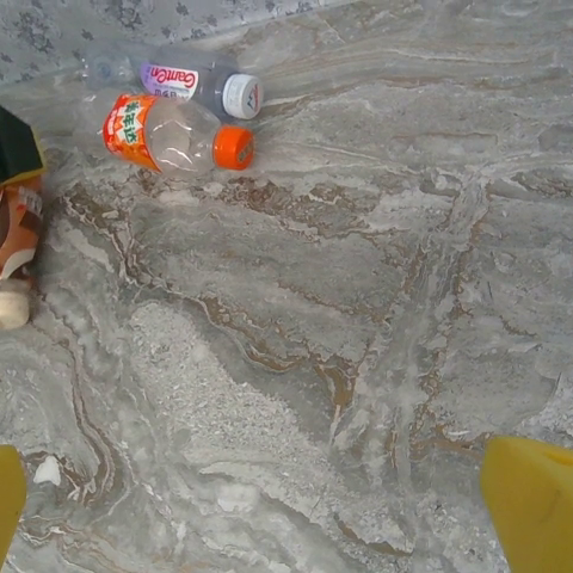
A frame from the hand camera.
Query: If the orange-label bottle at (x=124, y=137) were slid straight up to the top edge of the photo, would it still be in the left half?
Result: yes
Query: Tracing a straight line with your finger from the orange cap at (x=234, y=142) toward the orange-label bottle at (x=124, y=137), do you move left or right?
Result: left
